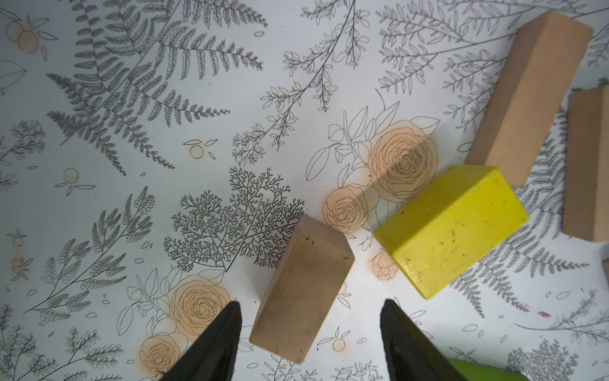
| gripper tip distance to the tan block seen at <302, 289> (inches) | 0.4 |
